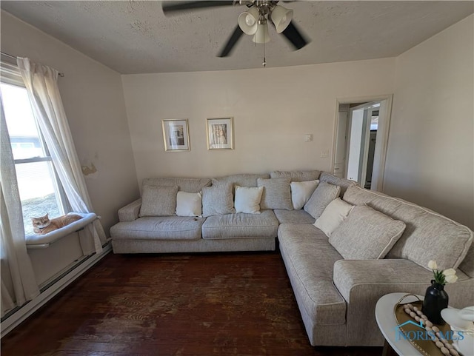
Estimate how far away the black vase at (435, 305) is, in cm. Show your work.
Edge pixels: (440, 283), (431, 322)
Actual size ≈ 19.8 cm
Size in the image = √((440 − 431)² + (322 − 283)²) = 40 px
Focal length ≈ 180 px
Depth = focal length × actual size ÷ size in the image = 180 × 19.8 ÷ 40 = 89.1 cm
